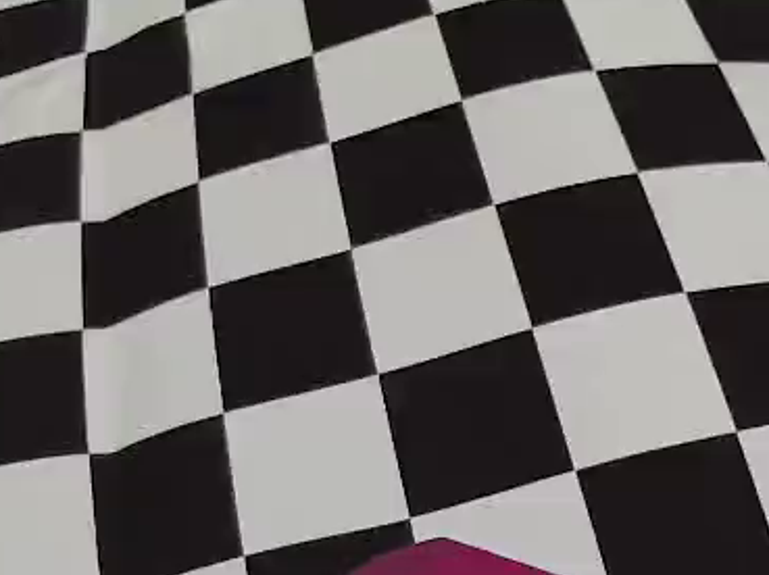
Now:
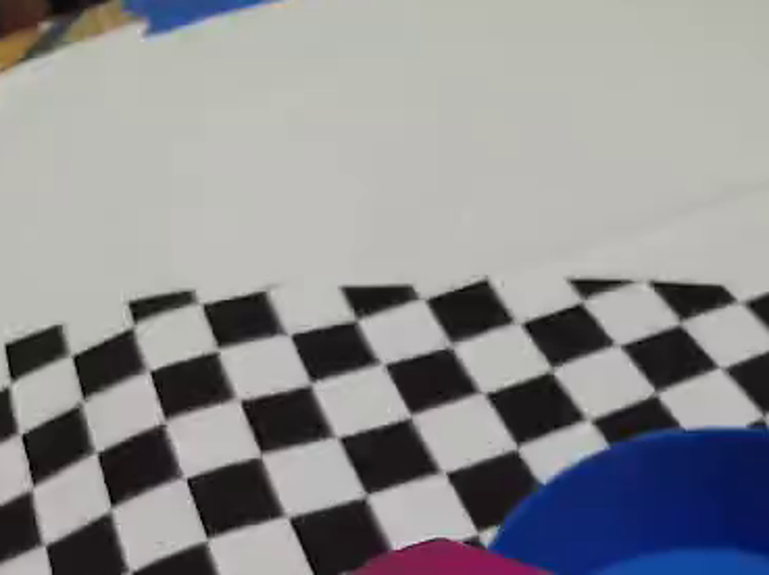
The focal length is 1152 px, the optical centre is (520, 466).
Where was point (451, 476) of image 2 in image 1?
out of view
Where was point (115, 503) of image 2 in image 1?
[468, 94]
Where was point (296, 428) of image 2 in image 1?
[766, 44]
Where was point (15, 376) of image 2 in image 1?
out of view
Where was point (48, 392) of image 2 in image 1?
out of view
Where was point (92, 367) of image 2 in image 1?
out of view
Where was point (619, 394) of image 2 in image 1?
out of view
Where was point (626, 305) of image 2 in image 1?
out of view
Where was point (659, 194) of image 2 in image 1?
out of view
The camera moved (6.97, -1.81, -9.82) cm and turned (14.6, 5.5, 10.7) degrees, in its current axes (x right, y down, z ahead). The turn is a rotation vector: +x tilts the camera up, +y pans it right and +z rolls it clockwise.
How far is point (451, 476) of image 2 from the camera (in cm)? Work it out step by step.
Match in image 1: out of view, so can't triangulate
Depth by eye ≈ 27.9 cm
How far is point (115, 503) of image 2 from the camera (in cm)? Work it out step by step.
Match in image 1: (468, 94)
Lens distortion: too large to triangulate
Depth by eye ≈ 26.6 cm
